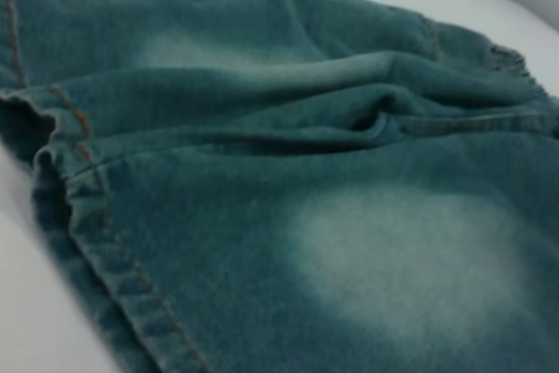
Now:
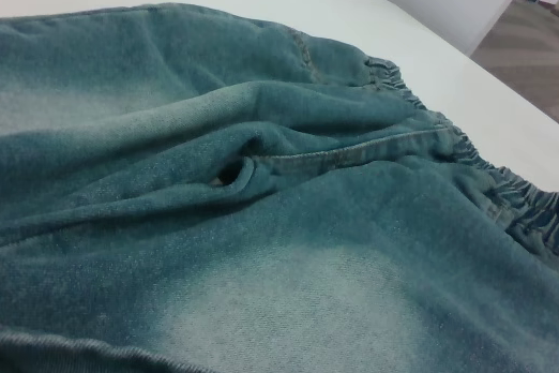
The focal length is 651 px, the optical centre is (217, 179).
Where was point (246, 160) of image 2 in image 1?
[380, 113]
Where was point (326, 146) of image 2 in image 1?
[452, 114]
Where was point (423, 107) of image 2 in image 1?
[546, 94]
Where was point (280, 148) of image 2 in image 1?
[410, 108]
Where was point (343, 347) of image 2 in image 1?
[456, 270]
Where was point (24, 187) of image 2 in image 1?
[198, 110]
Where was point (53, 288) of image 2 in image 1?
[225, 178]
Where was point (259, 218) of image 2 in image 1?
[387, 159]
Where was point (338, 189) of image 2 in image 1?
[460, 149]
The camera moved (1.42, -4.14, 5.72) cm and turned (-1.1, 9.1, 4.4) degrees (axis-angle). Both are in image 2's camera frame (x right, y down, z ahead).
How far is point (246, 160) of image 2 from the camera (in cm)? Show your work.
In image 1: (380, 113)
Lens distortion: small
With the camera's turn undone = (380, 113) rotated by (1.1, -9.1, -4.4) degrees = (268, 94)
Disparity in y = 94 − 160 = -66 px
Pixels from centre = 94 − 179 = -85 px
Depth = (focal length × move down − pixels from centre × move ahead) ÷ disparity = (651 × (-4.14) − (-85) × 5.72) ÷ (-66) = (-2695.14 − (-486.2)) ÷ (-66) = -2208.94 ÷ (-66) = 33.5 cm
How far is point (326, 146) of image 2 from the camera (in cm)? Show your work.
In image 1: (452, 114)
Lens distortion: small
With the camera's turn undone = (452, 114) rotated by (1.1, -9.1, -4.4) degrees = (335, 91)
Disparity in y = 91 − 146 = -55 px
Pixels from centre = 91 − 179 = -88 px
Depth = (focal length × move down − pixels from centre × move ahead) ÷ disparity = (651 × (-4.14) − (-88) × 5.72) ÷ (-55) = (-2695.14 − (-503.36)) ÷ (-55) = -2191.78 ÷ (-55) = 39.9 cm
